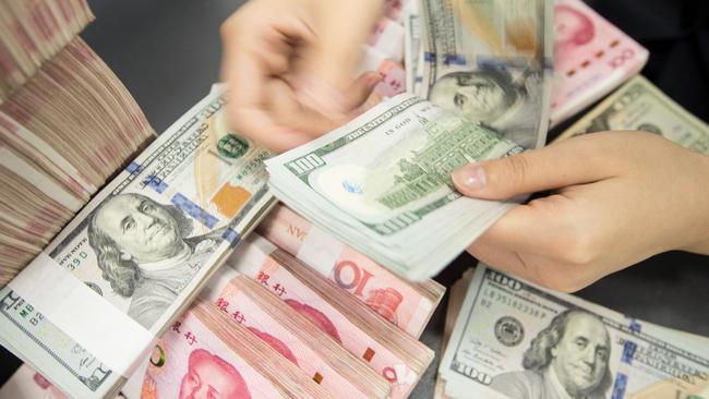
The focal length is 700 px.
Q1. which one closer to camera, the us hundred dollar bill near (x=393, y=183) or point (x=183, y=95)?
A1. us hundred dollar bill near (x=393, y=183)

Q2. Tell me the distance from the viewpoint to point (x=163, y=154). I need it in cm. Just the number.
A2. 39.4

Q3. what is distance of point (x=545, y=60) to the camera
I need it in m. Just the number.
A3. 0.437

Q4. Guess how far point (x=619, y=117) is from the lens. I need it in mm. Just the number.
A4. 478

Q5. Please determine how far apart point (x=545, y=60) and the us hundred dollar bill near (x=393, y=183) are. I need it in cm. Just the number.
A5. 16.0

